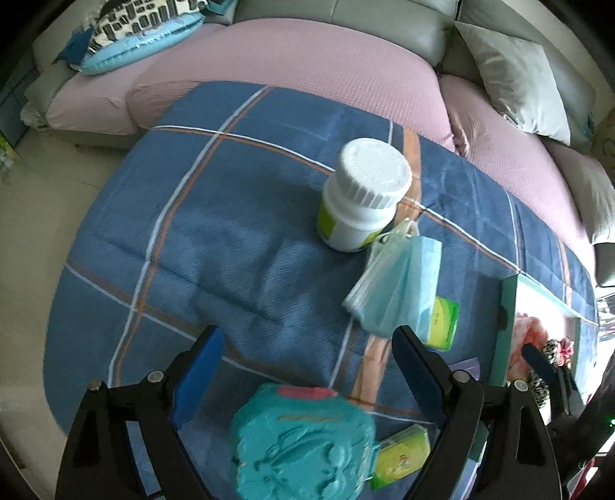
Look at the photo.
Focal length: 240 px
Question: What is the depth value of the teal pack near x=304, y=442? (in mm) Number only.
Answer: 96

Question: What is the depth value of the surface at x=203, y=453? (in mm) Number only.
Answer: 144

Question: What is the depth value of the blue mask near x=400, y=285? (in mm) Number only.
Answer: 173

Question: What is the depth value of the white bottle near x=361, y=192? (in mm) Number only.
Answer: 133

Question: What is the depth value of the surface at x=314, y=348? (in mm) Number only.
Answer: 186

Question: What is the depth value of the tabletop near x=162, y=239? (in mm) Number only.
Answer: 190

